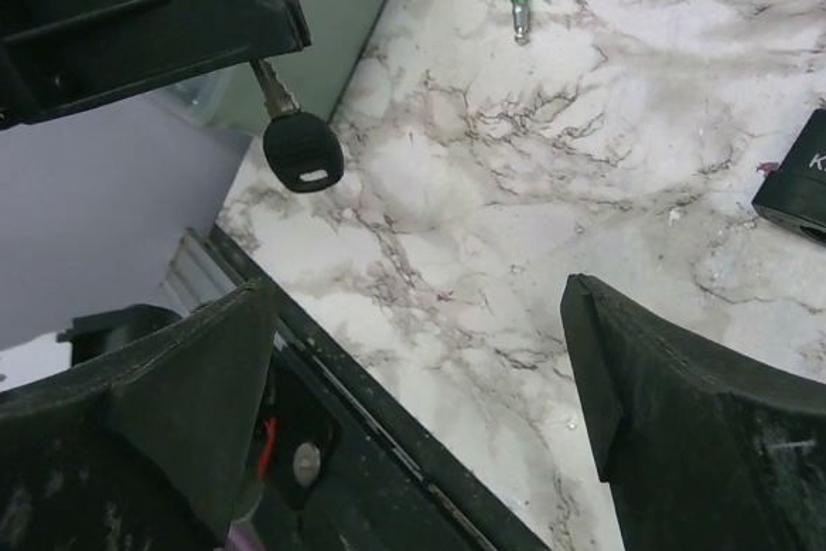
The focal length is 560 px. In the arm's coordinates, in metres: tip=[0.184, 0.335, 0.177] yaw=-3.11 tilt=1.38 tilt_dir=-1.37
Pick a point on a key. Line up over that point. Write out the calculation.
Key: at (300, 148)
Spot straight below the gripper: (663, 371)
Gap right in the image ≈ -0.041 m
Gap up in the image ≈ 0.056 m
Image right, in the arm's axes = (cos(yaw), sin(yaw)) = (cos(-3.11), sin(-3.11)) = (-1.000, -0.032)
Image up, in the arm's axes = (-sin(yaw), cos(yaw)) = (0.032, -1.000)
Move = gap right × image right + gap up × image up = -0.041 × (-1.000, -0.032) + 0.056 × (0.032, -1.000) = (0.043, -0.055) m
New position = tip + move = (0.184, 0.335) + (0.043, -0.055) = (0.227, 0.280) m
Length of the move = √(0.043² + (-0.055)²) = 0.070 m
Lined up before moving (within 0.02 m)? 0.070 ≥ 0.02, so no
